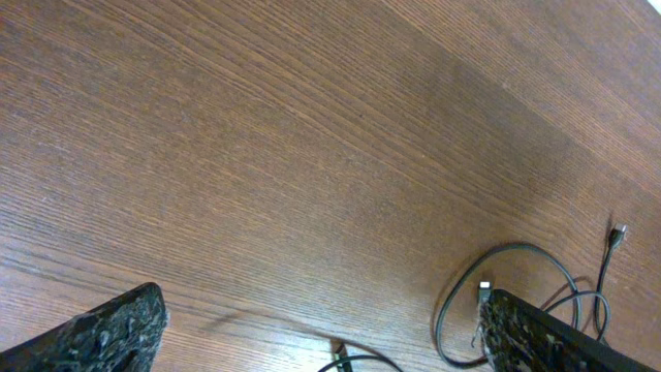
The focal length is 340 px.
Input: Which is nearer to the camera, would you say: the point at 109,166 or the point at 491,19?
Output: point at 109,166
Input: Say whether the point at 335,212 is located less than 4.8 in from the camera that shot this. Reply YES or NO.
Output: NO
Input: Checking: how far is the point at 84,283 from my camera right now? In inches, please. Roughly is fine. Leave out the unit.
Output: 9
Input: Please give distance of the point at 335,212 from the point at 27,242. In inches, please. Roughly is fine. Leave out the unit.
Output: 8
